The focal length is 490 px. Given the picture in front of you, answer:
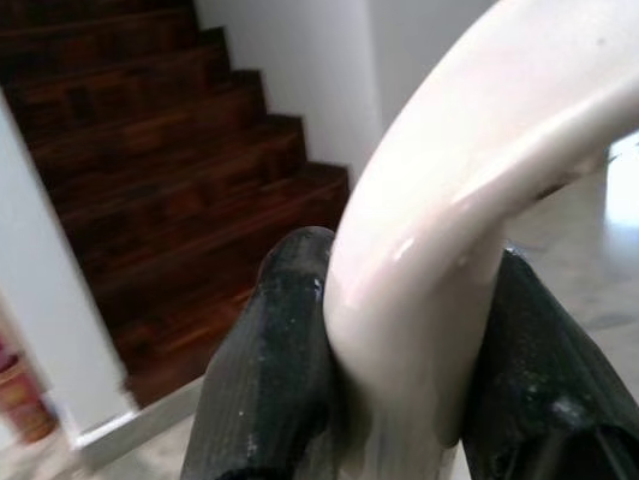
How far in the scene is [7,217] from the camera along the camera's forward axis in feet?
2.985

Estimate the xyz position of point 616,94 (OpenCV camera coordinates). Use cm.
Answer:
(4.2, -2.1, 6.9)

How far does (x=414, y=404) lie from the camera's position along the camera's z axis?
0.064 meters

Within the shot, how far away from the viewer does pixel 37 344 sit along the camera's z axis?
982mm

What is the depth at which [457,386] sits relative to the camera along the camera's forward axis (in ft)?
0.211

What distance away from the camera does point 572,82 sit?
0.240 feet

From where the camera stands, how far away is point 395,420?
0.217 ft

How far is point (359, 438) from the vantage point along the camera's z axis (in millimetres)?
70

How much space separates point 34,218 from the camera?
93.1cm

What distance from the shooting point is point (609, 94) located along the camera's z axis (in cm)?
6.9
